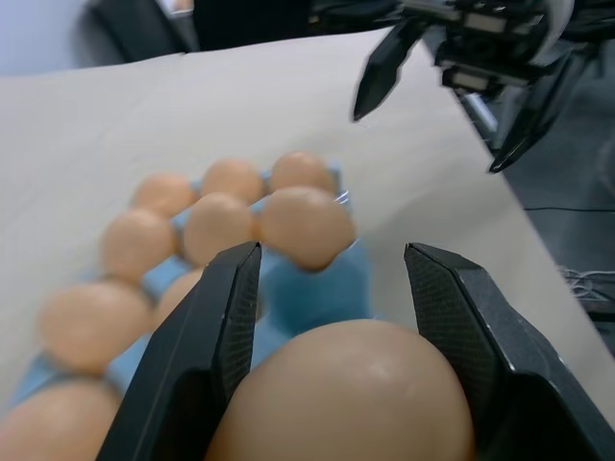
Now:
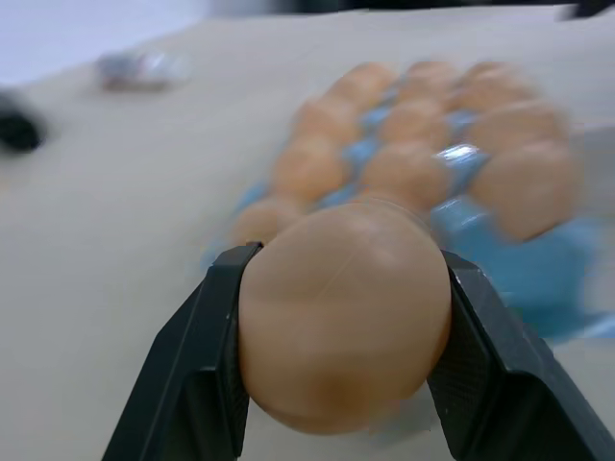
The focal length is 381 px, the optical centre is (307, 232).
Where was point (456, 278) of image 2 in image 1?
on the gripper
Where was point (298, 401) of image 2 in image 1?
moved
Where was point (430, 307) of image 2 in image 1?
moved
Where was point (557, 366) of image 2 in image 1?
on the gripper
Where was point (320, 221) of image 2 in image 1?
moved
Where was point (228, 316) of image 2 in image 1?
on the gripper
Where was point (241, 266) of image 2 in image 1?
on the gripper
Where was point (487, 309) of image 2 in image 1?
on the gripper
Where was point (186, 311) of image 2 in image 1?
on the gripper
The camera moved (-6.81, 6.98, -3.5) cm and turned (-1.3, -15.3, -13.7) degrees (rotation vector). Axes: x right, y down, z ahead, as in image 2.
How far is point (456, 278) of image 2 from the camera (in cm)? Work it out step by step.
In image 1: it moves with the camera, so can't triangulate
Estimated depth ≈ 7.2 cm
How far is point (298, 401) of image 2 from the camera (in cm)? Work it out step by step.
In image 1: it moved, so can't triangulate
Estimated depth ≈ 6.4 cm
